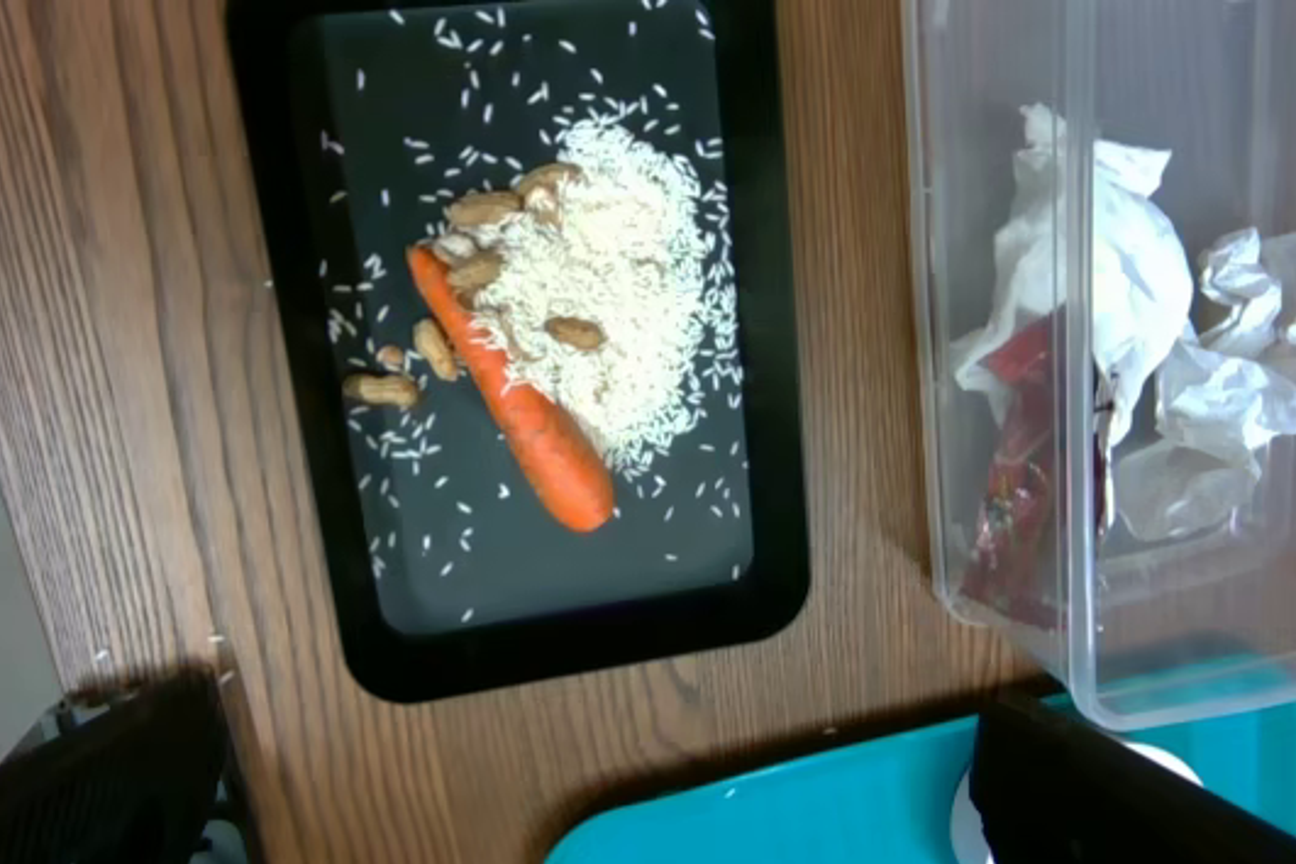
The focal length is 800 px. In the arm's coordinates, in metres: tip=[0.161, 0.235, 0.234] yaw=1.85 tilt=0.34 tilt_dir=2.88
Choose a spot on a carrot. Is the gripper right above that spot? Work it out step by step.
Carrot: at (562, 467)
Where the gripper would land: (494, 429)
Gap right in the image: about 0.026 m
Gap up in the image: about -0.013 m
Image right, in the arm's axes = (cos(yaw), sin(yaw)) = (cos(1.85), sin(1.85)) = (-0.276, 0.961)
Image up, in the arm's axes = (-sin(yaw), cos(yaw)) = (-0.961, -0.276)
Move = gap right * image right + gap up * image up = 0.026 * (-0.276, 0.961) + (-0.013) * (-0.961, -0.276) = (0.005, 0.029) m
New position = tip + move = (0.161, 0.235) + (0.005, 0.029) = (0.166, 0.264) m
Distance to move = sqrt(0.005^2 + 0.029^2) = 0.029 m
Lined up (within 0.02 m)? 0.029 >= 0.02, so no
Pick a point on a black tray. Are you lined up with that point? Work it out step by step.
Black tray: at (557, 601)
Where the gripper would land: (494, 429)
Gap right in the image: about 0.027 m
Gap up in the image: about -0.077 m
Image right, in the arm's axes = (cos(yaw), sin(yaw)) = (cos(1.85), sin(1.85)) = (-0.276, 0.961)
Image up, in the arm's axes = (-sin(yaw), cos(yaw)) = (-0.961, -0.276)
Move = gap right * image right + gap up * image up = 0.027 * (-0.276, 0.961) + (-0.077) * (-0.961, -0.276) = (0.067, 0.047) m
New position = tip + move = (0.161, 0.235) + (0.067, 0.047) = (0.228, 0.282) m
Distance to move = sqrt(0.067^2 + 0.047^2) = 0.082 m
Lined up (within 0.02 m)? 0.082 >= 0.02, so no
